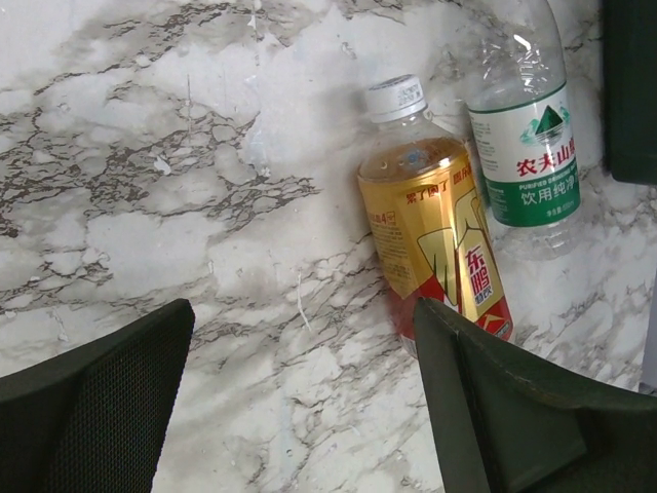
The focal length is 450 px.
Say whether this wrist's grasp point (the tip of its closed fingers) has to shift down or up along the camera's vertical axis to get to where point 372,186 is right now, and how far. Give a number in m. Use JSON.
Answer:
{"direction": "up", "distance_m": 0.054}

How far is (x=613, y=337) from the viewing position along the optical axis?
0.571 metres

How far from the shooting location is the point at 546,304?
454 millimetres

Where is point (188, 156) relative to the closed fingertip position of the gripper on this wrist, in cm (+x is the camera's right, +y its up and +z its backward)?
(-6.0, 6.5, -7.0)

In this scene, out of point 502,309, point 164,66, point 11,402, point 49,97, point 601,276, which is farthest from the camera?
point 601,276

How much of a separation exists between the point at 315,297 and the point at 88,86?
0.544 ft

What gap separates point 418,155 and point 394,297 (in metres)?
0.101

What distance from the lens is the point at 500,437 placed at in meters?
0.083

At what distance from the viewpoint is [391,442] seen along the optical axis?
0.351 m

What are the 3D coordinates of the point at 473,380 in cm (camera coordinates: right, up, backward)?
(3.2, -2.9, -9.6)

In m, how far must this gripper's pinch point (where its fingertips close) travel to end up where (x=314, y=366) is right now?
0.153

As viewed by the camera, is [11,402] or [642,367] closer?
[11,402]

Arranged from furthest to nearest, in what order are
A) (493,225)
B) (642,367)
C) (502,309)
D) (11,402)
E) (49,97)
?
(642,367) → (493,225) → (502,309) → (49,97) → (11,402)

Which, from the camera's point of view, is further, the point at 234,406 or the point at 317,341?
the point at 317,341

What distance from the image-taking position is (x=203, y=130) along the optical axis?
0.221 meters

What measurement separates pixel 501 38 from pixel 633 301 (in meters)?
0.436

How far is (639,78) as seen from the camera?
402mm

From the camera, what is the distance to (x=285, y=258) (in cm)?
26.2

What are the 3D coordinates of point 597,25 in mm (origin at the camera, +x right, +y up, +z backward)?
(249, 205, -413)

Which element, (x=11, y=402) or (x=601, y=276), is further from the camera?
(x=601, y=276)

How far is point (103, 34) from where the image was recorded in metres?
0.188

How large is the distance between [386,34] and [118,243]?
19.8 centimetres

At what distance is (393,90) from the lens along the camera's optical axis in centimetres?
23.2

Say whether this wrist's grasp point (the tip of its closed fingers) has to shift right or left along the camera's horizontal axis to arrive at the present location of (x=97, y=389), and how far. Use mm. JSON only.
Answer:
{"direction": "left", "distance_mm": 35}

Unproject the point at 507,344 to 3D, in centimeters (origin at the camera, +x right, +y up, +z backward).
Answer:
(4.1, -2.2, -10.2)

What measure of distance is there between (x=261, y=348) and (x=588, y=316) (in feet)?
1.402
